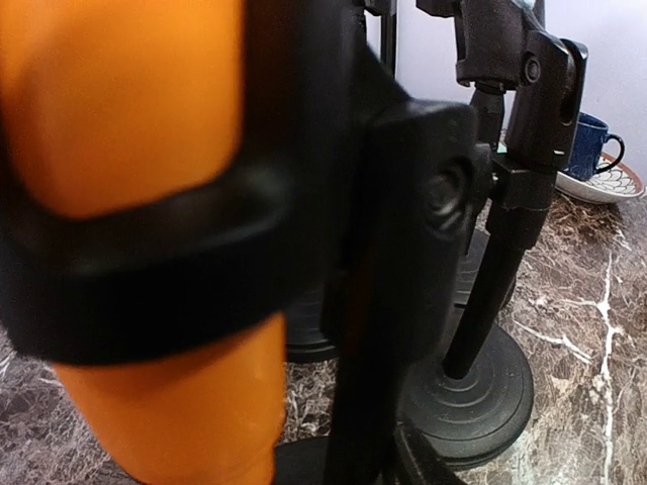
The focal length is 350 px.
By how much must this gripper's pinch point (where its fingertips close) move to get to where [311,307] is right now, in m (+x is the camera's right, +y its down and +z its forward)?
(-0.004, -0.012, 0.136)

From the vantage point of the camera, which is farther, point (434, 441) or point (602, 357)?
point (602, 357)

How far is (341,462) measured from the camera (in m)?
0.069

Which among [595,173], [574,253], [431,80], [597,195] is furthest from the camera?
[431,80]

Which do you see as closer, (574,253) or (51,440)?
(51,440)

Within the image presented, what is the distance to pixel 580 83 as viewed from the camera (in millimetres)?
76

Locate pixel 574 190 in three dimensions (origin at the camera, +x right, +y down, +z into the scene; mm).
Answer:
(335, -69, 358)

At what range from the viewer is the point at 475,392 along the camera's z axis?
165mm

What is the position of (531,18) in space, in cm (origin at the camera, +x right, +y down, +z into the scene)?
(7.1, -7.4, 8.1)

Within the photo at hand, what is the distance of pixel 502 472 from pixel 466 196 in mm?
180

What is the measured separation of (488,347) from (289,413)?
127 millimetres

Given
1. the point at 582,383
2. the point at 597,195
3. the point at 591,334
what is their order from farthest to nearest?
the point at 597,195 > the point at 591,334 > the point at 582,383

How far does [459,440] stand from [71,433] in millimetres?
233

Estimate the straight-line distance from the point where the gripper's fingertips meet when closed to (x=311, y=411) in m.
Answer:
0.103

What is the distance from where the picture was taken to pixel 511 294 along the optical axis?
245 mm

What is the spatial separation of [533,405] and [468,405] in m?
0.057

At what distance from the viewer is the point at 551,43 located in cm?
7.2

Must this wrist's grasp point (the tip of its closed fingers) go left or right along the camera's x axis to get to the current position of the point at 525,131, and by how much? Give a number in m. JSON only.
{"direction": "right", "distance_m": 0.064}

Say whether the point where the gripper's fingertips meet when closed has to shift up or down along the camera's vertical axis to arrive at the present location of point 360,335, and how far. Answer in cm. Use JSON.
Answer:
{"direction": "up", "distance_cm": 4.0}

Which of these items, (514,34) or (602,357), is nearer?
(514,34)

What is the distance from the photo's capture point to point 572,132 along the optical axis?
8.5cm

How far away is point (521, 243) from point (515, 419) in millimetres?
110

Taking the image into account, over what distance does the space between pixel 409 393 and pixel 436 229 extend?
154 millimetres

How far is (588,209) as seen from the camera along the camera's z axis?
34.8cm

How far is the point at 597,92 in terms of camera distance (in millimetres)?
464

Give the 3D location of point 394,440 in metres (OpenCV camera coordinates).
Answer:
(0.018, 0.045, 0.070)

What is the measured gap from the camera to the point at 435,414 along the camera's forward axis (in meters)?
0.159
